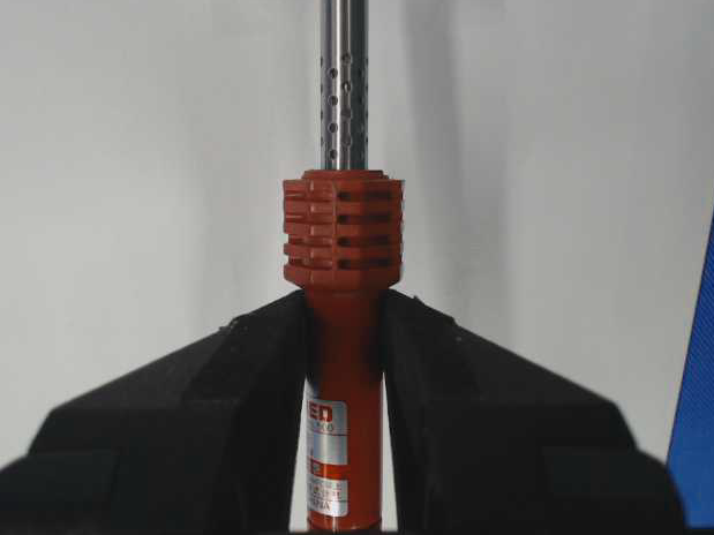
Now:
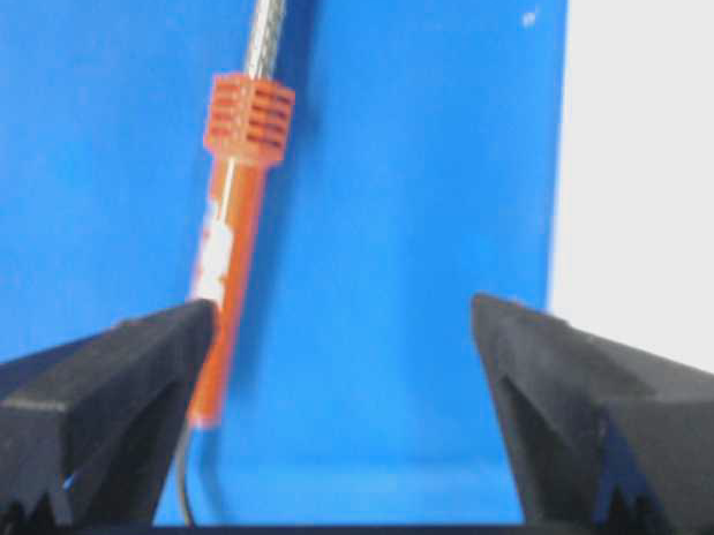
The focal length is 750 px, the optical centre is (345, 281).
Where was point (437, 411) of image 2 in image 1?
out of view
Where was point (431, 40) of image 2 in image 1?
out of view
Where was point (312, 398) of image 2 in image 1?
out of view
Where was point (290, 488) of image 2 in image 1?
out of view
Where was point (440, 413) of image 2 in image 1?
out of view
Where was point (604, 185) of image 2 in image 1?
out of view
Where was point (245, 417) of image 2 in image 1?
out of view
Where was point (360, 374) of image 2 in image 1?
out of view
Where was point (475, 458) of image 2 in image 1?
out of view
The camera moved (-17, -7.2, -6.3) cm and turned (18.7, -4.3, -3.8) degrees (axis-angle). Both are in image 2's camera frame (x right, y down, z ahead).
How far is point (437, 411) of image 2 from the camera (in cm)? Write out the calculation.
Match in image 1: out of view, so can't triangulate
Estimated depth ≈ 25.5 cm
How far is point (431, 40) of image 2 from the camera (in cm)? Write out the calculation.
Match in image 1: out of view, so can't triangulate
Estimated depth ≈ 24.0 cm
